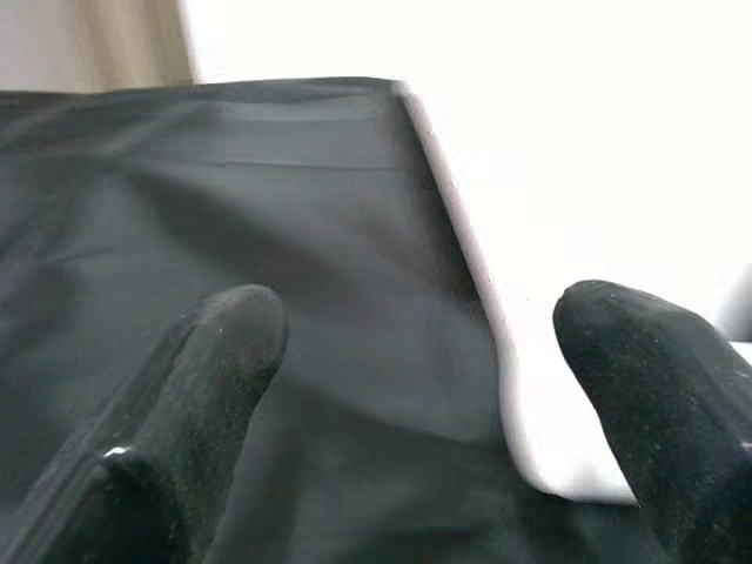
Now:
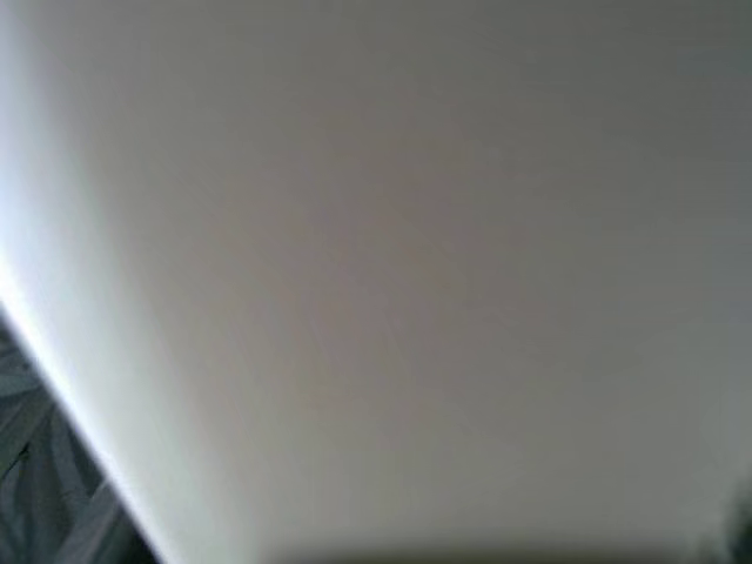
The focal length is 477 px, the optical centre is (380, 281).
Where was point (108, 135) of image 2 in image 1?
out of view
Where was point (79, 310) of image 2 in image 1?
out of view
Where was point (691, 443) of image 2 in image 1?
out of view
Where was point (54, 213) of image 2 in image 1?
out of view
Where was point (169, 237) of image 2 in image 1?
out of view
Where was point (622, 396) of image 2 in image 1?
out of view
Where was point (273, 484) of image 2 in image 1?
out of view
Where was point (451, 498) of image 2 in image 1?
out of view
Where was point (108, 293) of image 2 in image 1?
out of view
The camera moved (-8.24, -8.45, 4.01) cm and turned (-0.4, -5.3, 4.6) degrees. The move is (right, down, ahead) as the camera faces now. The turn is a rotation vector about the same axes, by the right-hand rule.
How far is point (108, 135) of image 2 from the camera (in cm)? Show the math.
Match in image 1: out of view, so can't triangulate
Depth by eye ~ 3.8 cm
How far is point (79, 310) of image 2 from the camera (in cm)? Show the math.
Match in image 1: out of view, so can't triangulate
Depth by eye ~ 4.5 cm
